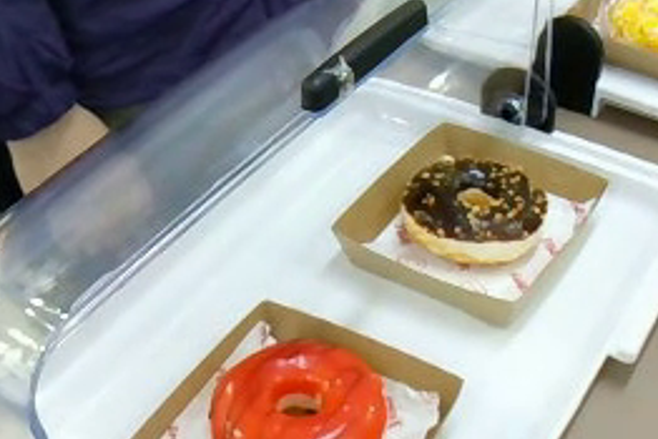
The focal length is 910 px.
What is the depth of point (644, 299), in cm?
52.7
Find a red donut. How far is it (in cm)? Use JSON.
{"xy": [300, 412], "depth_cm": 46.7}
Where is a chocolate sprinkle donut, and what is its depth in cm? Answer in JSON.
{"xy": [460, 199], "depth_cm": 57.8}
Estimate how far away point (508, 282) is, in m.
0.55
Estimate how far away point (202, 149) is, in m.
0.37
